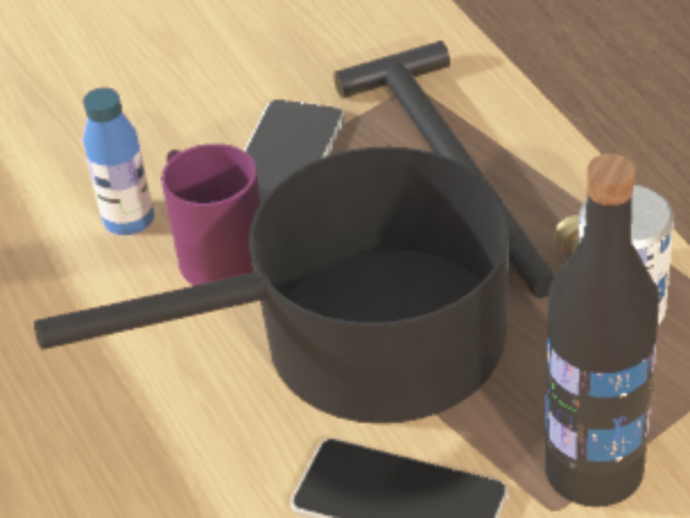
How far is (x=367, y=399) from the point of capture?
1.264m

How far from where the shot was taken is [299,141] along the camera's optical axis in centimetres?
152.1

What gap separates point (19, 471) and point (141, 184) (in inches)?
11.13

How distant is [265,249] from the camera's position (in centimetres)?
132.4

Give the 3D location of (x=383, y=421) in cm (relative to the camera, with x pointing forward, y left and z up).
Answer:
(128.2, -3.0, -12.7)

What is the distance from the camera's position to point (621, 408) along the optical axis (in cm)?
113.3

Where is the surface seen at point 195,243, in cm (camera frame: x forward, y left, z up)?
(136.6, 12.1, 1.3)

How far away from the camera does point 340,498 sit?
1.225m

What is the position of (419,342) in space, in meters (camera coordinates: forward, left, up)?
(1.221, -0.055, -0.062)

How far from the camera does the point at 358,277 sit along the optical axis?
139.6 centimetres

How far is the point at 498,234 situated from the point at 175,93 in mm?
427

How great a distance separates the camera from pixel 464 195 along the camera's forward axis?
4.389 ft

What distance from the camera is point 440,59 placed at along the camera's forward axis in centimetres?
157.9

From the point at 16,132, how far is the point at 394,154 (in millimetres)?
411

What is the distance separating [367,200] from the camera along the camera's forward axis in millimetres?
1378

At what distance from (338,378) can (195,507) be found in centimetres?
14.2
